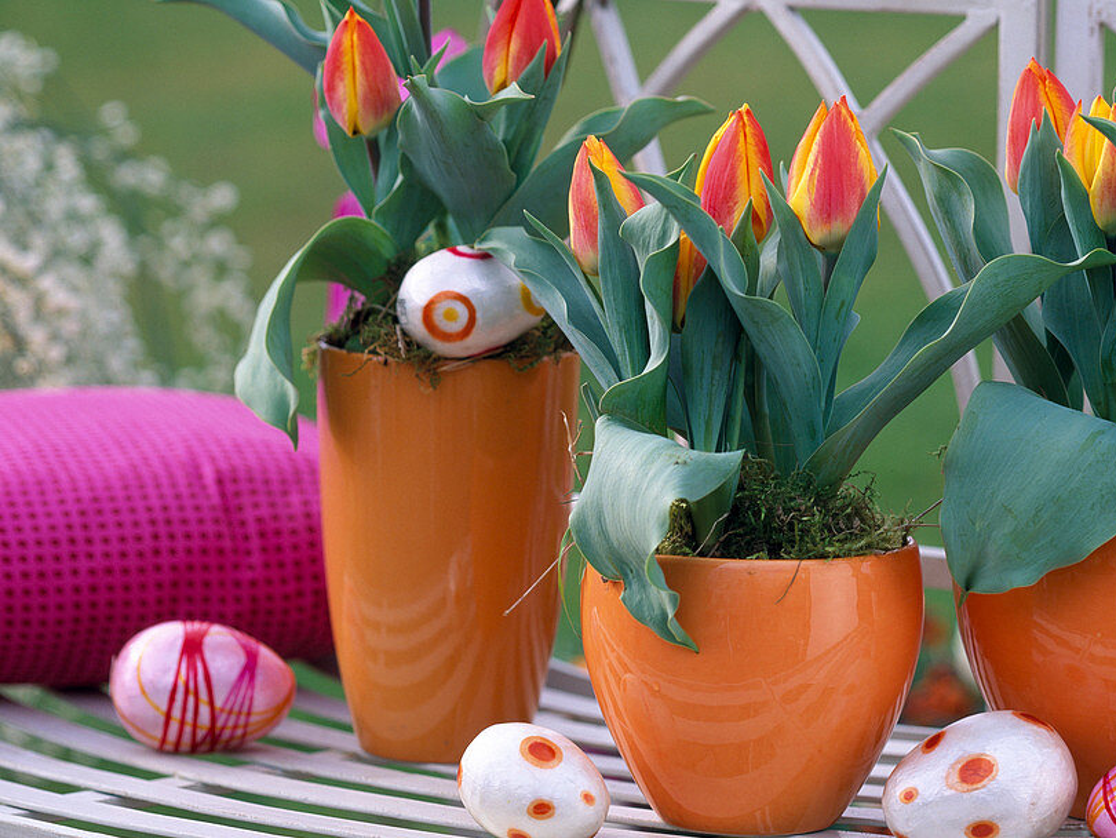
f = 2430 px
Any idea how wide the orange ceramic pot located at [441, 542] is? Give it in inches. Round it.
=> 3 inches
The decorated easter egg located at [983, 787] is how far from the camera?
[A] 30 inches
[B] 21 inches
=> A
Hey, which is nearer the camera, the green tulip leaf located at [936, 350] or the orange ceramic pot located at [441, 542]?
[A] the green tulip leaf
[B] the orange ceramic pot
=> A
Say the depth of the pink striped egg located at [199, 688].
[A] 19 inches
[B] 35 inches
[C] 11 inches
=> B
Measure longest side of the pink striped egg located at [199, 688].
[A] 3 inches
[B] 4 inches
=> A
